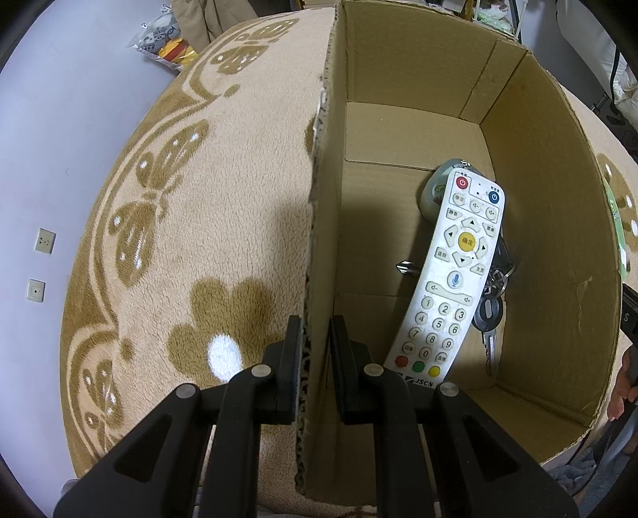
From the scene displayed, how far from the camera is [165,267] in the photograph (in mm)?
188

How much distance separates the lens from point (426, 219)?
160mm

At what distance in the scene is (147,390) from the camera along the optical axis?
0.16 metres

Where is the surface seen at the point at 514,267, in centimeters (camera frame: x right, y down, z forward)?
(14.6, 0.5, 13.8)

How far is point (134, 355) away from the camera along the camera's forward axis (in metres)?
0.17

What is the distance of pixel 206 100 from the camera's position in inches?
9.34

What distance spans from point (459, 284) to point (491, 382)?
100 mm

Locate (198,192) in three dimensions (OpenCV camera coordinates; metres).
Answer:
(-0.106, -0.061, 0.197)

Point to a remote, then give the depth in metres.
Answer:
[451, 279], 0.120 metres

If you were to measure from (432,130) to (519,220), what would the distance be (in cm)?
10.5

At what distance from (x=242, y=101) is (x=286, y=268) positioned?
19.3 centimetres

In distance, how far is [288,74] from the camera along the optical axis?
0.22 m

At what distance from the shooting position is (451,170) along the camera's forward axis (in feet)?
0.41

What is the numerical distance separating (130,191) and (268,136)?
0.18 metres

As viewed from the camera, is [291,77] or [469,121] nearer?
[469,121]

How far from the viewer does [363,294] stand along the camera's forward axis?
15.8 cm

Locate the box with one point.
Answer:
(550,247)

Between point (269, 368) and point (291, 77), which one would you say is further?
point (291, 77)

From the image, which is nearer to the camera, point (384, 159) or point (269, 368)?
point (269, 368)
